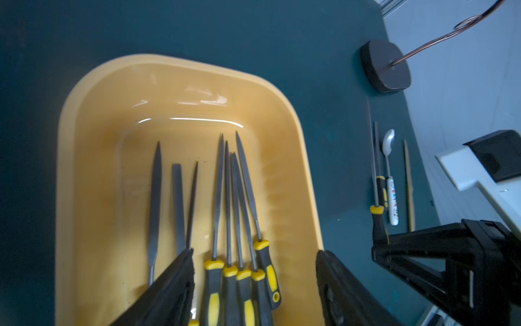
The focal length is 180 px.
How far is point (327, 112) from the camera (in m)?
0.31
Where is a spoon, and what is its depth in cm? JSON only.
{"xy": [389, 136], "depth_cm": 37.5}
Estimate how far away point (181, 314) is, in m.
0.08
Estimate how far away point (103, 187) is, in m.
0.13
